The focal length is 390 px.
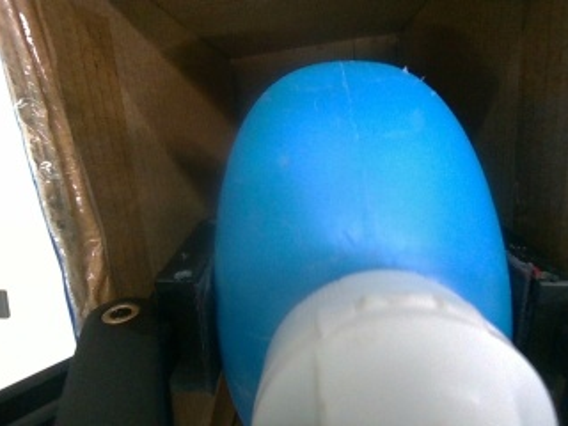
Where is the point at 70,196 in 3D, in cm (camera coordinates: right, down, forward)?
(-3.9, -0.3, 7.2)

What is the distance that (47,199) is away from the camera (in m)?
0.071

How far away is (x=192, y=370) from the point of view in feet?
0.252

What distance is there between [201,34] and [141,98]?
0.233ft

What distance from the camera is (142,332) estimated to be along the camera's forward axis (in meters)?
0.064

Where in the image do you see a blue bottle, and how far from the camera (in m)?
(357, 213), 0.070 m

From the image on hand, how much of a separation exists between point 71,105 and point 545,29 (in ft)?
0.326

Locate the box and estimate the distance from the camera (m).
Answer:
(126,134), 0.093 m

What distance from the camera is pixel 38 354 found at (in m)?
0.297

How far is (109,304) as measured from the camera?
2.70 inches

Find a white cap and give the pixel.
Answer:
(402, 354)

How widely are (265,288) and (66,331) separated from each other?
10.96 inches

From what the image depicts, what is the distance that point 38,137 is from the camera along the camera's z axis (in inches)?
2.69

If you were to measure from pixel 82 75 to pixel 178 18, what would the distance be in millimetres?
69

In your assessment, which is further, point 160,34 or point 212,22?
point 212,22

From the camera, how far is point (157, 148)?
108mm

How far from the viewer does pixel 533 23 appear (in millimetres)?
85

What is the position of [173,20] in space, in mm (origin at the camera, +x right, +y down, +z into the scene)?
(-37, -65, 131)

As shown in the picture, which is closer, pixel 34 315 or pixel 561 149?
pixel 561 149

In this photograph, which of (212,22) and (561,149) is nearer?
(561,149)
